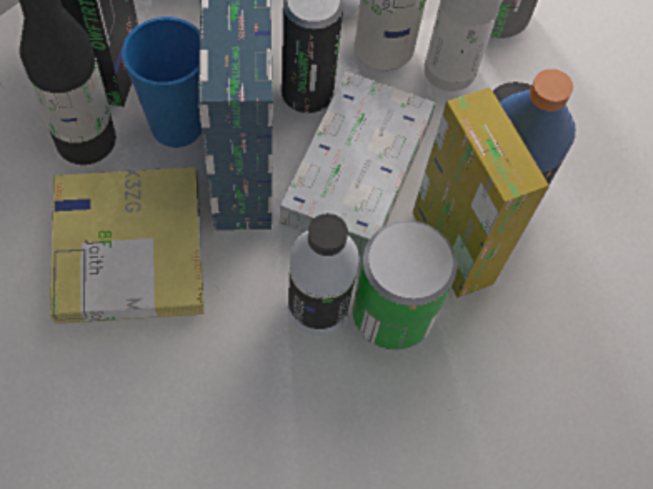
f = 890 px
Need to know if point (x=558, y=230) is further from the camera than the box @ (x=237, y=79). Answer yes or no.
Yes
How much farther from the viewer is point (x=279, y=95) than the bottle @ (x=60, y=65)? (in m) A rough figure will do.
My estimate is 0.18 metres.
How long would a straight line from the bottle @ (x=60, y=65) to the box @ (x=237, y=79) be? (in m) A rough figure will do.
Straight line: 0.17 metres.
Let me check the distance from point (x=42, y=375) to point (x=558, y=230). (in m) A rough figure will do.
Best guess: 0.49 metres.
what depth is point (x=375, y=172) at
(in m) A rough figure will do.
It's about 0.83 metres away.
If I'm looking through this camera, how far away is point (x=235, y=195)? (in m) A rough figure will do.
It's about 0.78 metres away.
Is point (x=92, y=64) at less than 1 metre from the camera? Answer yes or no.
Yes
